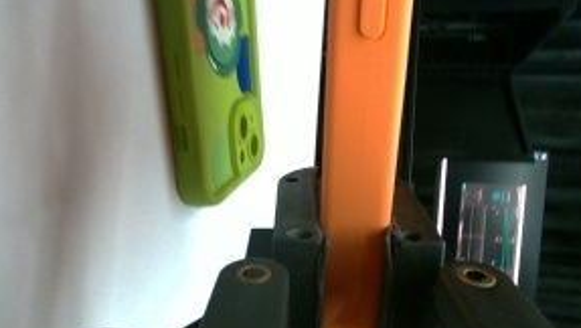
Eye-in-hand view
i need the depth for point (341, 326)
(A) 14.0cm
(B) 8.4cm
(B)
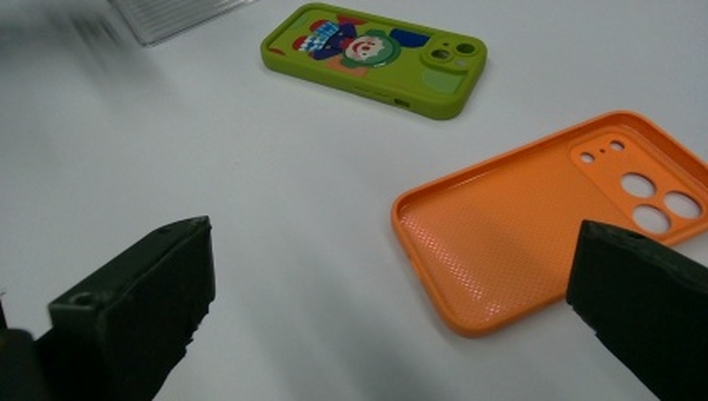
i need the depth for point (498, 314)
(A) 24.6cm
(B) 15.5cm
(B)
